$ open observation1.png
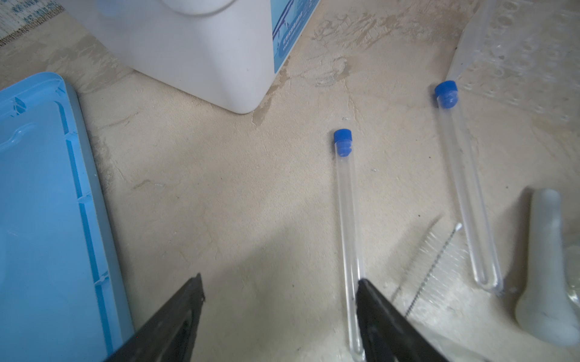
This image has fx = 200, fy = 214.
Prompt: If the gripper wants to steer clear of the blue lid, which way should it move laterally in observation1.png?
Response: Left

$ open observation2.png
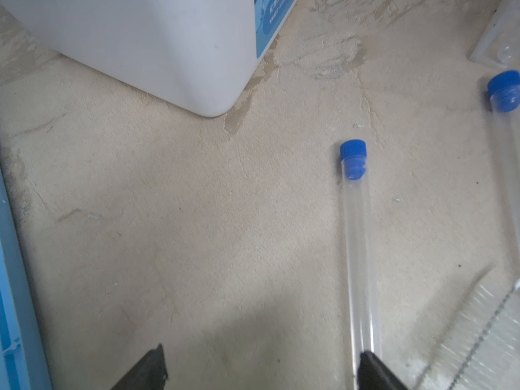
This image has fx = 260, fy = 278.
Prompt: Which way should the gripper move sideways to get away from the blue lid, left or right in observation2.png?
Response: Left

